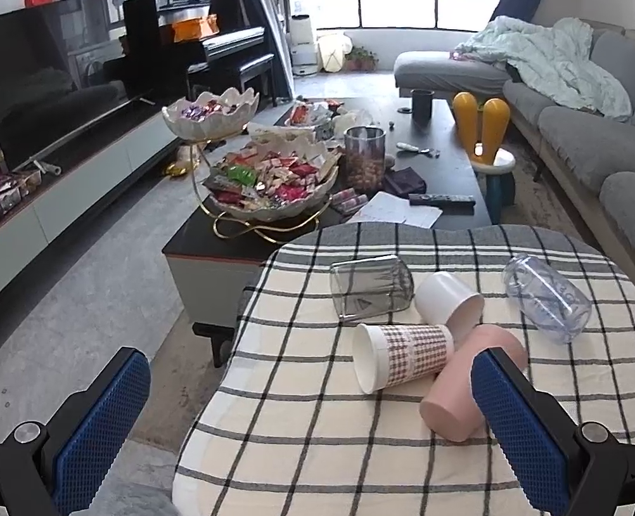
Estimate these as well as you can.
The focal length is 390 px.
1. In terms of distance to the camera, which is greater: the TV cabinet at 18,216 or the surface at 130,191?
The surface at 130,191.
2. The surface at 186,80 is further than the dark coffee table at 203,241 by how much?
1369 millimetres.
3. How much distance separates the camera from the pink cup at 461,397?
317 millimetres.
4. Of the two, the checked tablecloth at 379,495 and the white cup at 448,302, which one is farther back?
The white cup.
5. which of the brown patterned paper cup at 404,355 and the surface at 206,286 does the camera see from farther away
The surface at 206,286.
